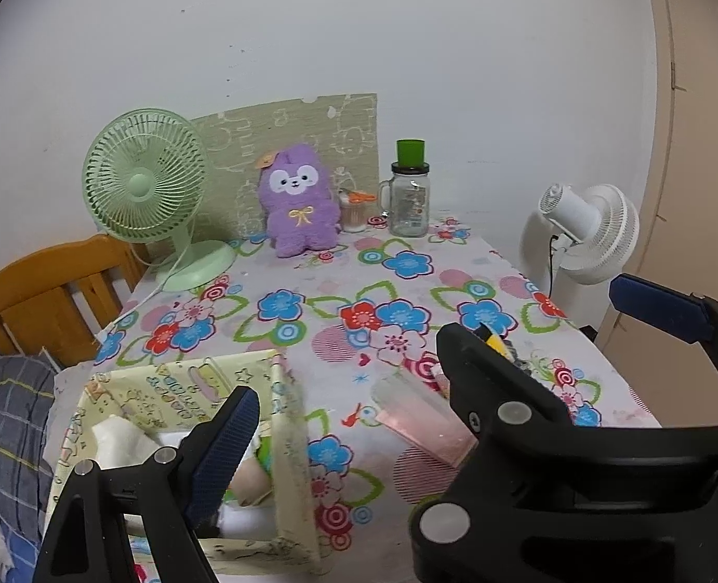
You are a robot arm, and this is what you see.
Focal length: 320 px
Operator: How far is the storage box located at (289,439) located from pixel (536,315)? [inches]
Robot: That's roughly 14.5 in.
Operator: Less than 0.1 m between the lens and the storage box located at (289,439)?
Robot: no
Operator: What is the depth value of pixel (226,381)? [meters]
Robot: Around 0.239 m.
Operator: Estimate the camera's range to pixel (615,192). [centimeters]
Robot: Roughly 59.4 cm.
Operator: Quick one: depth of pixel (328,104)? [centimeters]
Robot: Estimated at 57.6 cm.
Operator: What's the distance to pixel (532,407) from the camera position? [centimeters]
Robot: Estimated at 5.9 cm.
